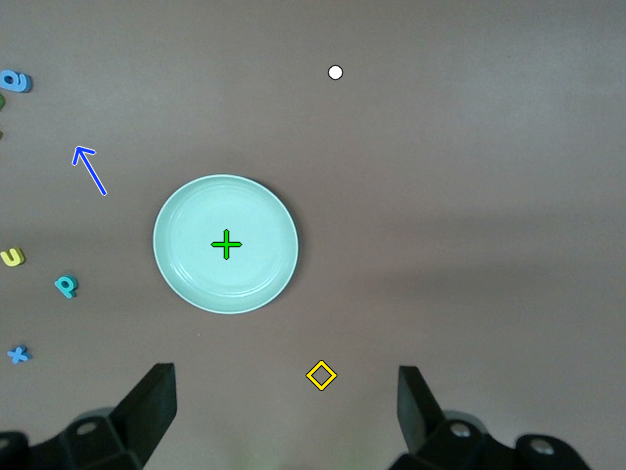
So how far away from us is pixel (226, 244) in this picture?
53.7 cm
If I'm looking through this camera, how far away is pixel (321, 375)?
59.7 cm
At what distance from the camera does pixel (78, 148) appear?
51.0 cm
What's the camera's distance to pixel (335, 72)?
49.0 cm
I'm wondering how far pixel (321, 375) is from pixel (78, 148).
48.2 cm
